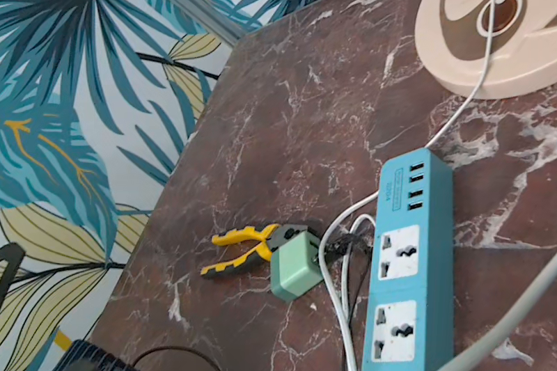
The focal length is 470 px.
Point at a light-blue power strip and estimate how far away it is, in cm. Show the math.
Location: (413, 278)
Endpoints: (371, 269), (453, 277)
Apparent size = sqrt((453 - 371)^2 + (277 - 269)^2) = 82 px
Physical size: about 5.7 cm
Distance from the camera = focal length * physical size / apparent size = 470 * 5.7 / 82 = 32.7 cm
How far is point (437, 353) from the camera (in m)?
0.29
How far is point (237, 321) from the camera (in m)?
0.47
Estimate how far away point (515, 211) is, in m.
0.32
